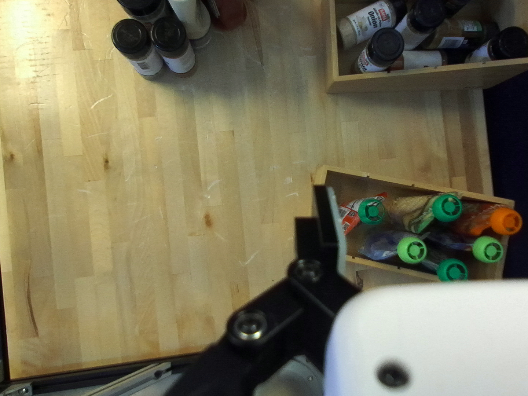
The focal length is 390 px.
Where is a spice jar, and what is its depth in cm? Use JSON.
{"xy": [168, 35], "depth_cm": 48.1}
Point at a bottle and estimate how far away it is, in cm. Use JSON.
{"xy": [129, 36], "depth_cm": 47.9}
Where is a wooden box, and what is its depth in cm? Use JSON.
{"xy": [450, 73], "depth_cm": 53.5}
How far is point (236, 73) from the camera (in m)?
0.598
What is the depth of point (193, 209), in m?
0.588
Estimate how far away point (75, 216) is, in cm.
57.3
